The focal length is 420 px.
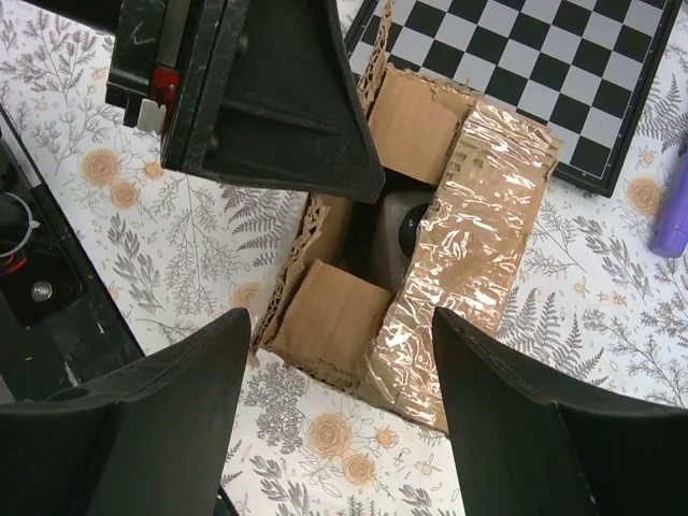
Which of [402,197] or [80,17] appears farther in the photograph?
[402,197]

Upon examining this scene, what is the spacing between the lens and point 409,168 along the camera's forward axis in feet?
0.73

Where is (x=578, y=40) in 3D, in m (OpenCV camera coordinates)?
(0.252, -0.239, 0.449)

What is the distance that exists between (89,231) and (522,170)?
0.41 metres

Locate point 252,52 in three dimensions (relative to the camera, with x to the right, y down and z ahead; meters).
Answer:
(-0.027, -0.062, 0.124)

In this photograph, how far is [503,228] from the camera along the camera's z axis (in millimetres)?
209

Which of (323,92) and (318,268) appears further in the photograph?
(318,268)

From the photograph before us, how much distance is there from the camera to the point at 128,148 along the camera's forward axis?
1.449 feet

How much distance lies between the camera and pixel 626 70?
44.5cm

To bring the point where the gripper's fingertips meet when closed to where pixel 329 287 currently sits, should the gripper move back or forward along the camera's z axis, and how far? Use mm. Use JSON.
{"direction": "forward", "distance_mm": 45}

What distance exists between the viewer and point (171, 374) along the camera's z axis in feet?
0.28

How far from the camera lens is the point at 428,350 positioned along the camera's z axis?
0.655 ft

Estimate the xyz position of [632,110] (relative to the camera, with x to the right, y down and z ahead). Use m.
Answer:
(0.302, -0.160, 0.438)

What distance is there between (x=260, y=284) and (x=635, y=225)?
1.296 feet

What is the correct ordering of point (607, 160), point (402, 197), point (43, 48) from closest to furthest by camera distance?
point (402, 197), point (607, 160), point (43, 48)

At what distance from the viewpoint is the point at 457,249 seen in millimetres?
206

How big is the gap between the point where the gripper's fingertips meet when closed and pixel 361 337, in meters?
0.05

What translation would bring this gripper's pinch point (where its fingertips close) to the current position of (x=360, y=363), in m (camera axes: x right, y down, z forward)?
(0.009, 0.029, 0.050)

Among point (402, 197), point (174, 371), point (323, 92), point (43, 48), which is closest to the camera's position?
point (174, 371)

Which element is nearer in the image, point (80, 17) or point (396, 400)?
point (80, 17)

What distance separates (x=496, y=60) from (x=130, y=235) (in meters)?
0.42

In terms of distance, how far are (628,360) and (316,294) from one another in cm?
38.0

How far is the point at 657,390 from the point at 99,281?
567 millimetres

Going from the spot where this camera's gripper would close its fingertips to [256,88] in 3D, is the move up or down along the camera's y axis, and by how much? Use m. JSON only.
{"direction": "up", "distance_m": 0.073}

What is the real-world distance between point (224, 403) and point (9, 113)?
502mm

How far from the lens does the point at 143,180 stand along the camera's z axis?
0.44 m

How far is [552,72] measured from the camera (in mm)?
442
